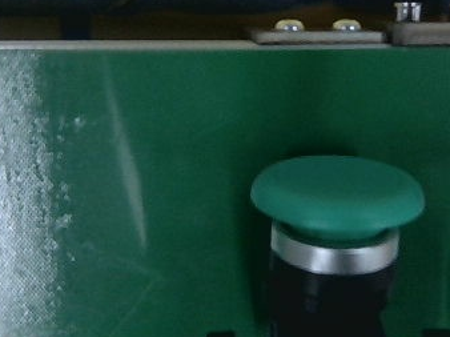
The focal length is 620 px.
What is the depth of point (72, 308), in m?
0.164
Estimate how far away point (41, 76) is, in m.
0.150
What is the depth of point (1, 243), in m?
0.159
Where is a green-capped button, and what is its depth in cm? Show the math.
Location: (334, 199)
Endpoints: (252, 199), (424, 199)
Span in the image = 424 - 252 = 172 px
Real span ≈ 4.1 cm
Distance from the camera = focal length * real span / span in the image = 620 * 4.1 / 172 = 14.8 cm
